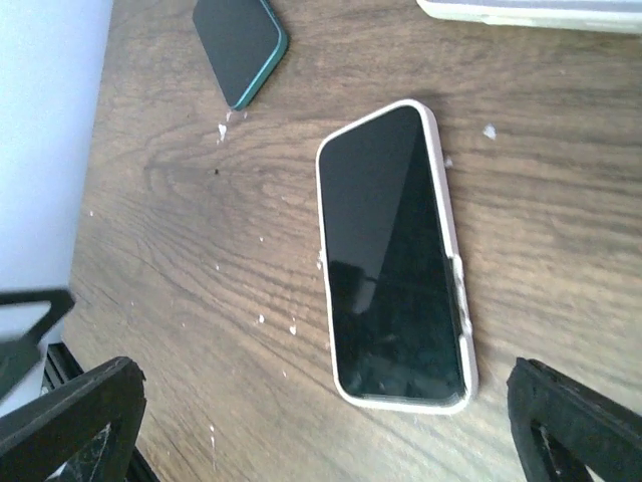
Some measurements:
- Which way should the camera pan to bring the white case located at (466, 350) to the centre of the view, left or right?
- right
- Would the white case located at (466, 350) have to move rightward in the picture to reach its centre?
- no
